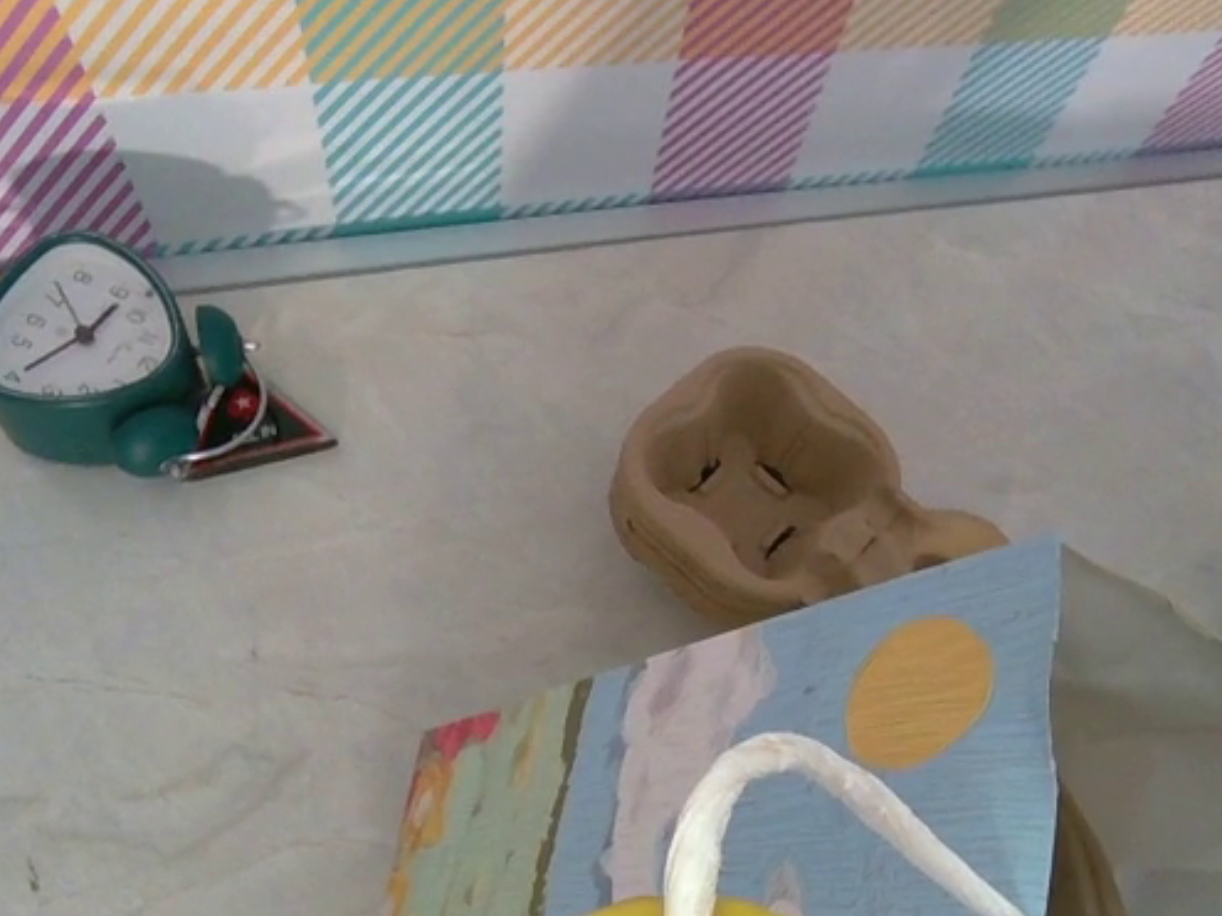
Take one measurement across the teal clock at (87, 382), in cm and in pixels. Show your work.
Actual size ≈ 9.0 cm
Endpoints: (40, 455), (157, 277)
Size in the image = √((157 − 40)² + (455 − 277)²) = 213 px
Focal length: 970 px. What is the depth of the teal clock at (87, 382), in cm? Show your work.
Distance = focal length × actual size / size in the image = 970 × 9.0 / 213 = 41.0 cm
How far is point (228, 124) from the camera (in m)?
0.437
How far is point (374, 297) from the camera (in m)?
0.487
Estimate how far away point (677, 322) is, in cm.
51.6
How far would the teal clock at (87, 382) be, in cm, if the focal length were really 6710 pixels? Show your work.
Distance = focal length × actual size / size in the image = 6710 × 9.0 / 213 = 283.5 cm
